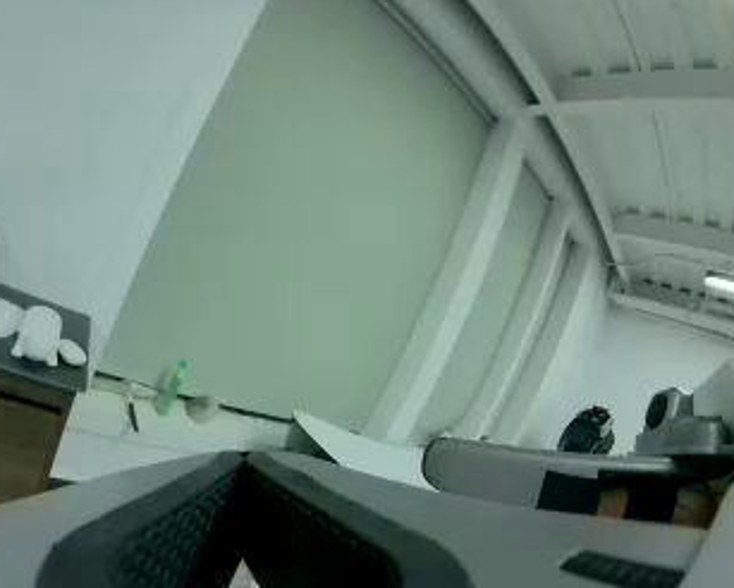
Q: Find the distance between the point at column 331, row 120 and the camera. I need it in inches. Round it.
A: 57 in
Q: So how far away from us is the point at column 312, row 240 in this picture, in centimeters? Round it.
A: 153 cm
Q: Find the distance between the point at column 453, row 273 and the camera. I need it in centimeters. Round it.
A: 216 cm
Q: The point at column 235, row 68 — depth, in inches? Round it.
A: 43 in
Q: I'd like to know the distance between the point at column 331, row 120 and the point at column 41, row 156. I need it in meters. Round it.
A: 1.12 m
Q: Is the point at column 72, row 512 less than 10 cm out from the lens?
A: Yep
